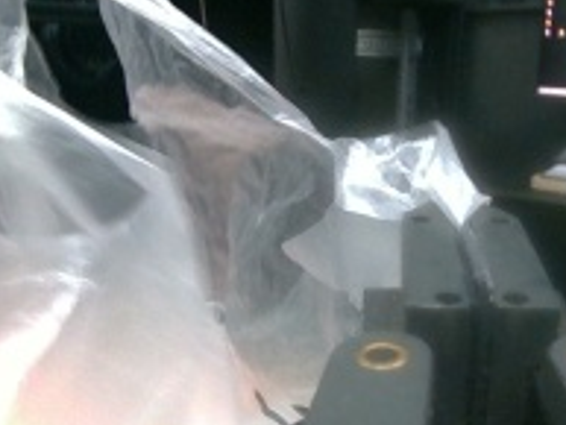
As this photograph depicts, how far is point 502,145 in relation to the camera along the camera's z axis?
1.893 metres

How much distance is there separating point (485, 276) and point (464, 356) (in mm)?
12

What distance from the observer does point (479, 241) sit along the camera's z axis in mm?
93

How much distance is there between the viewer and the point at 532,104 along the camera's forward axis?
1.805m

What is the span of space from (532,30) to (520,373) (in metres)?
1.915

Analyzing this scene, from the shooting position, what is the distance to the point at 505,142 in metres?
1.886

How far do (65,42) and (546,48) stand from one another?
1.063 m

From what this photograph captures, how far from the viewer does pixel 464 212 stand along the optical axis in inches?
4.45

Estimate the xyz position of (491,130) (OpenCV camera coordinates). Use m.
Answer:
(0.646, -0.257, 1.915)

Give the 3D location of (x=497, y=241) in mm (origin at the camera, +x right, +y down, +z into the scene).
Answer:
(32, 4, 92)

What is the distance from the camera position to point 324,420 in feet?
0.201

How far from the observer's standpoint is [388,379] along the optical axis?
6.7cm

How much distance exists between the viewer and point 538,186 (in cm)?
112.1

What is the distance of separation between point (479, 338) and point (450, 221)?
1.46 inches

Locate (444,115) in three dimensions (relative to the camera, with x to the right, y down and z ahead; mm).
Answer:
(524, -316, 2030)

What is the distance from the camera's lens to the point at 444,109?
2.027 metres
